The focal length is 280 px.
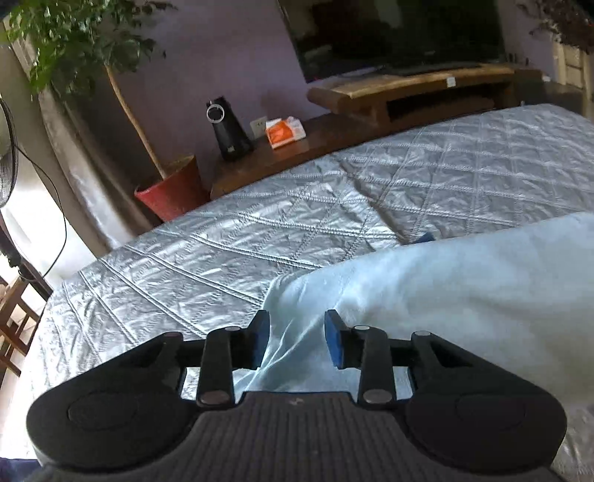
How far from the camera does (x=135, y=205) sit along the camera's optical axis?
3.055ft

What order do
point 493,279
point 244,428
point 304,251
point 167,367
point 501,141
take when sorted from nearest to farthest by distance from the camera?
point 244,428 < point 167,367 < point 493,279 < point 304,251 < point 501,141

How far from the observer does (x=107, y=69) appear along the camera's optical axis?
1.885 feet

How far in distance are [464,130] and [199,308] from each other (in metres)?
0.456

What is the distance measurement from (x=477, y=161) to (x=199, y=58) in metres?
1.111

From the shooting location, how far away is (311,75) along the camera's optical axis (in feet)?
2.730

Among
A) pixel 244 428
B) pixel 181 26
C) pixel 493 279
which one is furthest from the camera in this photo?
pixel 181 26

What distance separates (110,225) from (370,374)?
1.091 metres

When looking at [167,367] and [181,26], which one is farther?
[181,26]

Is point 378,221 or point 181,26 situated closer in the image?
point 378,221

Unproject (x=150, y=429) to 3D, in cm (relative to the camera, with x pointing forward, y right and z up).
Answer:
(4.4, -3.1, -3.8)

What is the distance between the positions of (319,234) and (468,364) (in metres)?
0.219

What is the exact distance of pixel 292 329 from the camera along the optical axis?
0.604 ft

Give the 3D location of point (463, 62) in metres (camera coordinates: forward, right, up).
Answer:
(0.823, 0.734, 0.824)

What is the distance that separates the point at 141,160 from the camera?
1012 millimetres

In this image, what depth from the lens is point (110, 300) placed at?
319 millimetres

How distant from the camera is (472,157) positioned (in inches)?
11.62

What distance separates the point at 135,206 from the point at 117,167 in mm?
186

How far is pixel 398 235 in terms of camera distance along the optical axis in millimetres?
239

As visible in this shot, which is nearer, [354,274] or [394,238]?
[354,274]

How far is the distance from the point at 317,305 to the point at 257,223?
6.57 inches

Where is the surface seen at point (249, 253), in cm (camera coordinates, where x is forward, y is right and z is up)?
(29.3, -4.8, -0.3)

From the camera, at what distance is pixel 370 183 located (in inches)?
12.50
